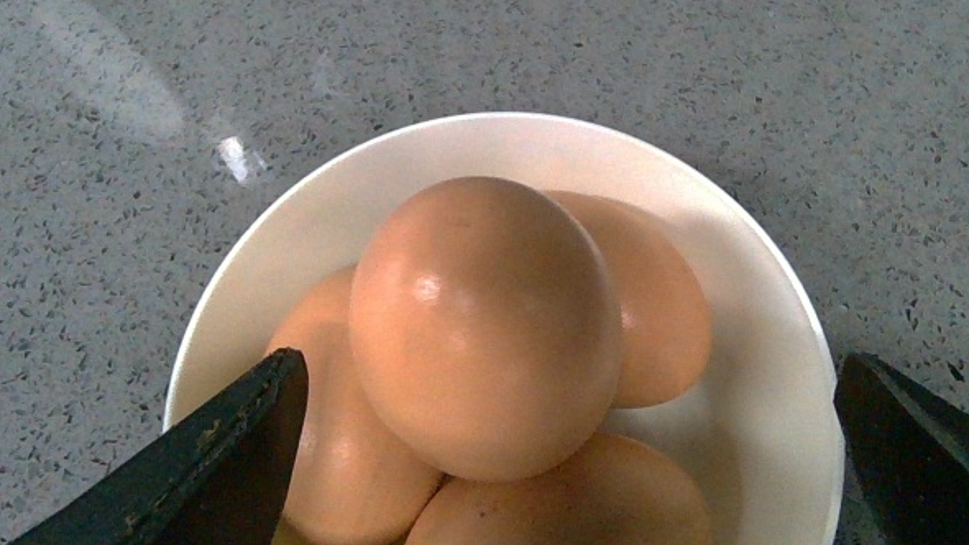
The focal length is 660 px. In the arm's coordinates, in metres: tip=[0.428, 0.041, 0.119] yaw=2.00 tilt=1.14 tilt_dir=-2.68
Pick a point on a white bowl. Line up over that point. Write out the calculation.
White bowl: at (754, 430)
Where the gripper would land: (560, 371)
Offset right in the picture: about 0.038 m
Offset up in the picture: about 0.000 m
Picture right, in the arm's axes = (cos(yaw), sin(yaw)) = (cos(2.00), sin(2.00)) = (-0.416, 0.909)
Picture up, in the arm's axes = (-sin(yaw), cos(yaw)) = (-0.909, -0.416)
Move = offset right * picture right + offset up * picture up = 0.038 * (-0.416, 0.909) + 0.000 * (-0.909, -0.416) = (-0.016, 0.035) m
New position = tip + move = (0.428, 0.041) + (-0.016, 0.035) = (0.412, 0.076) m
Length of the move = sqrt((-0.016)^2 + 0.035^2) = 0.038 m
Already lined up (within 0.02 m)? 0.038 >= 0.02, so no
